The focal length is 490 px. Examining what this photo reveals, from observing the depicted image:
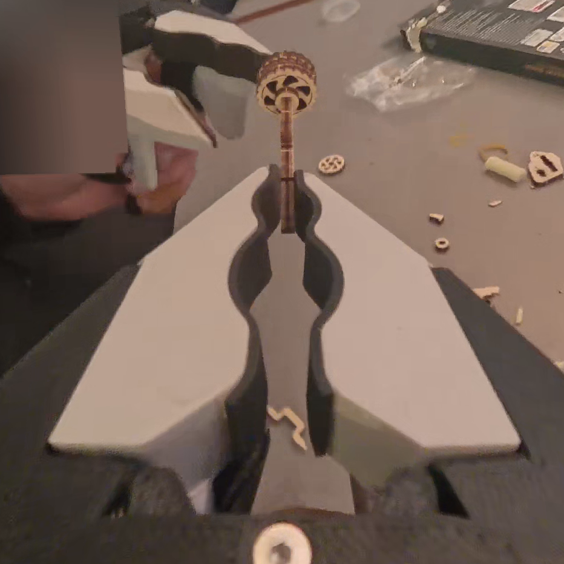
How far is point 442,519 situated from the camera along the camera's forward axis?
0.056m

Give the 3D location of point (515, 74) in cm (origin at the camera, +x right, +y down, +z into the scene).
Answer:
(20.1, -18.2, 39.3)

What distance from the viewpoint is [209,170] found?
1.434 feet

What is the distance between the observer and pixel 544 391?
0.073m

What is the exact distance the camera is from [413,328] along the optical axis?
0.083m

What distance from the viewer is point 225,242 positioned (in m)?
0.101

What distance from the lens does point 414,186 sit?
349 millimetres

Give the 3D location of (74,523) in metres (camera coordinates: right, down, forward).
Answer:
(-0.023, 0.026, 0.060)

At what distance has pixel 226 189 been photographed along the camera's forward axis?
16.30 inches

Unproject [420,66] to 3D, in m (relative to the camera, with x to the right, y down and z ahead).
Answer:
(0.132, -0.207, 0.433)

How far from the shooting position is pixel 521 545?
0.054 meters

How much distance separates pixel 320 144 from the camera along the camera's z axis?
41.2cm
